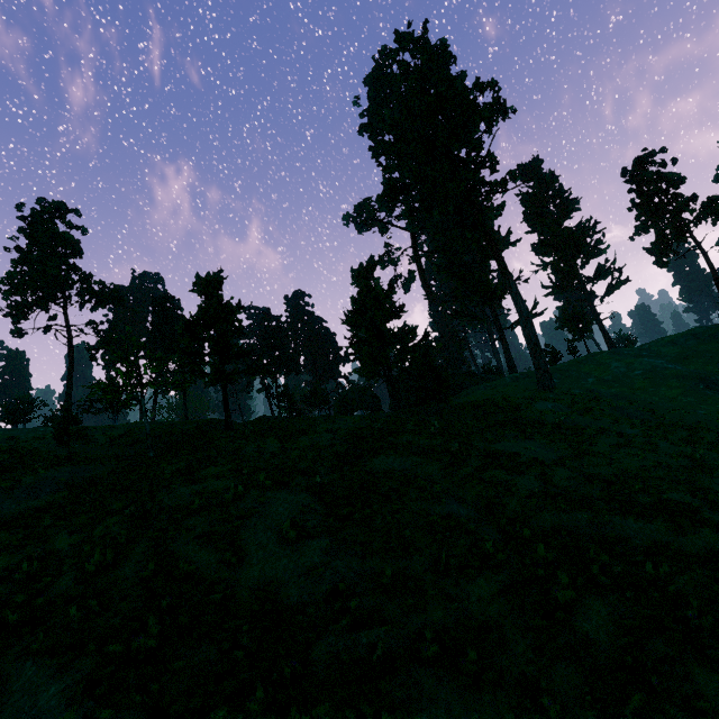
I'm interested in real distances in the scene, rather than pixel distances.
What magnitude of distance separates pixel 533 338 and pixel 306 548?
112 feet

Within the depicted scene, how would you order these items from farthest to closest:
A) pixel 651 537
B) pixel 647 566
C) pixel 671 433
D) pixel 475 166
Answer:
pixel 475 166
pixel 671 433
pixel 651 537
pixel 647 566

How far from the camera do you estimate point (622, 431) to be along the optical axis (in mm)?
23719

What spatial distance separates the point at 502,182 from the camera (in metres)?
42.9

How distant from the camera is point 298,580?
29.0ft

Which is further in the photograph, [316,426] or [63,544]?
[316,426]

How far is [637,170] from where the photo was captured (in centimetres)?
4206

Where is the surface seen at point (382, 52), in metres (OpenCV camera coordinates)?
(3.99, -53.28, 62.34)

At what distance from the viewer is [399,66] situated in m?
48.5

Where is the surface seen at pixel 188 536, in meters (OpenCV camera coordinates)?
(-5.22, 5.39, 10.95)

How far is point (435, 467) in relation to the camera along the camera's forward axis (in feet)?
52.1

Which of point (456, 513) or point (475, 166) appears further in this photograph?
point (475, 166)

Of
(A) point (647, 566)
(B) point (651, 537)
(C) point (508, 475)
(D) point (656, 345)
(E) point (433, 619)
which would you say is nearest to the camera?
(E) point (433, 619)

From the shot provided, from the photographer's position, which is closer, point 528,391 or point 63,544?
point 63,544

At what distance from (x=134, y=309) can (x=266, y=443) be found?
215ft

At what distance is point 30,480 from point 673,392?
46.3m

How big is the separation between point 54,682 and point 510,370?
61351 millimetres

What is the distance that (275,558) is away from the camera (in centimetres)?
976

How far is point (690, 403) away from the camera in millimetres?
30047

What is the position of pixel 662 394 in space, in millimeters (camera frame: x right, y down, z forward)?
(27687, 3236, 32875)

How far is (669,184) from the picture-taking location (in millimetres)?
39500

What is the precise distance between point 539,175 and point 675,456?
61.7m

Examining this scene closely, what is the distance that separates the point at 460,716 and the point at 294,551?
5.31 metres
